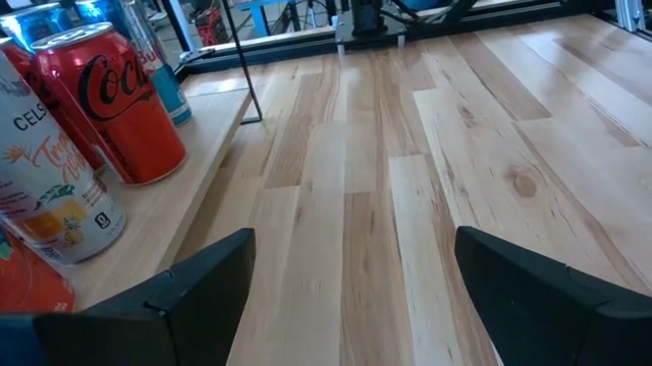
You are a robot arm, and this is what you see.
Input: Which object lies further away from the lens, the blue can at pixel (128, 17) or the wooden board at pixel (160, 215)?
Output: The blue can.
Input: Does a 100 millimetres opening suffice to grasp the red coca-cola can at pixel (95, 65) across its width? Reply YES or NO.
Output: YES.
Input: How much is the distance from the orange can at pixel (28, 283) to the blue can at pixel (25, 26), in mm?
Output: 250 millimetres.
